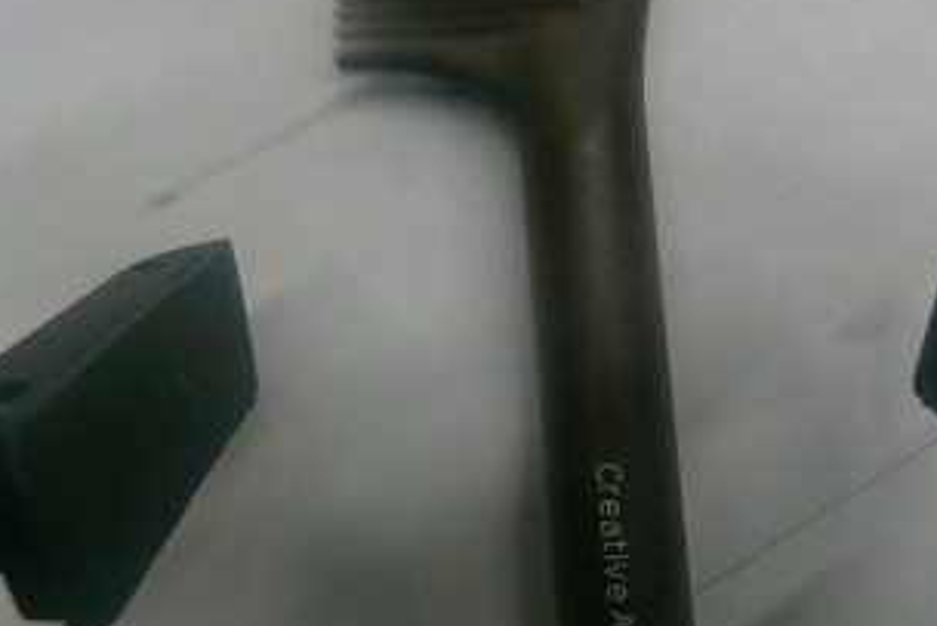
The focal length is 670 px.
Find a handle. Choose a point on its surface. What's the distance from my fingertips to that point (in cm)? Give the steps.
Where the fingertips would meet: at (572, 295), depth ≈ 10.8 cm
Handle: at (602, 359), depth ≈ 8.9 cm
Ahead = object depth - fingertip depth = 8.9 - 10.8 = -1.9 cm
Right of the fingertips ≈ 0.3 cm
Down from the fingertips ≈ 0.9 cm
Distance = sqrt(ahead^2 + right^2 + down^2) = sqrt((-1.9)^2 + 0.3^2 + 0.9^2) = 2.1 cm
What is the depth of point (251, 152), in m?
0.101
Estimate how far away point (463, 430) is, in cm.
10.2
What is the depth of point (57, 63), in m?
0.100
